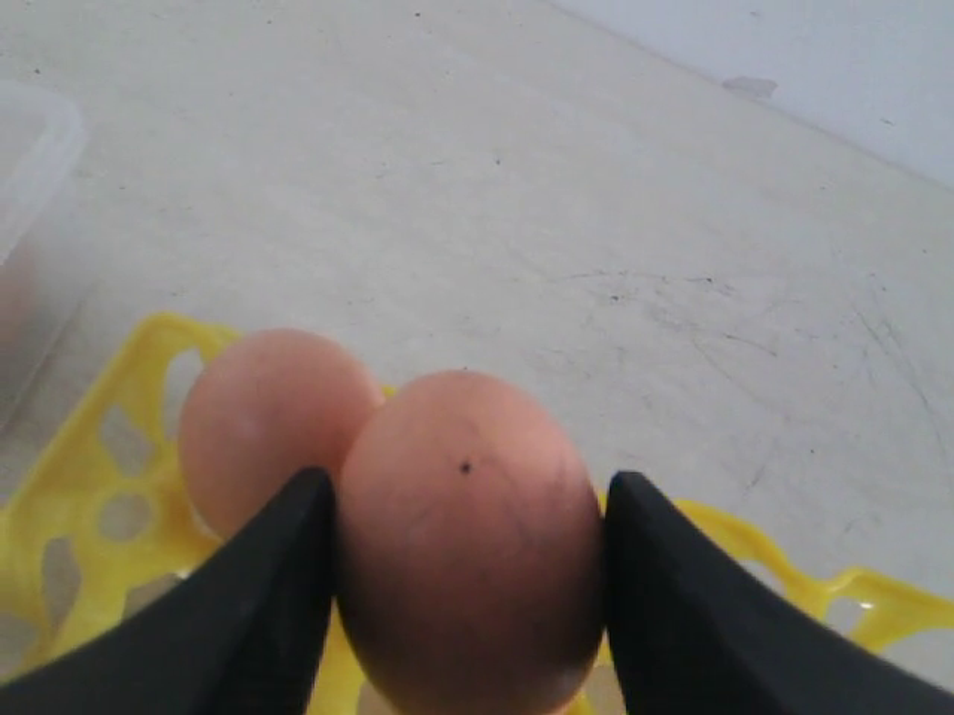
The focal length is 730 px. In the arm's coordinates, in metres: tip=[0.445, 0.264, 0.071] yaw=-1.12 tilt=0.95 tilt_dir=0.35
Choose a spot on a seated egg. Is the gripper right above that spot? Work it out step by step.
Seated egg: pixel (269, 425)
Where the gripper would land: (470, 521)
Offset right in the image: about -0.035 m
Offset up in the image: about 0.019 m
Image right, in the arm's axes = (cos(yaw), sin(yaw)) = (cos(-1.12), sin(-1.12)) = (0.436, -0.900)
Image up, in the arm's axes = (-sin(yaw), cos(yaw)) = (0.900, 0.436)
Move = offset right * image right + offset up * image up = -0.035 * (0.436, -0.900) + 0.019 * (0.900, 0.436) = (0.002, 0.040) m
New position = tip + move = (0.445, 0.264) + (0.002, 0.040) = (0.447, 0.304) m
Length of the move = sqrt(0.002^2 + 0.040^2) = 0.040 m
Lined up (within 0.02 m)? 0.040 >= 0.02, so no
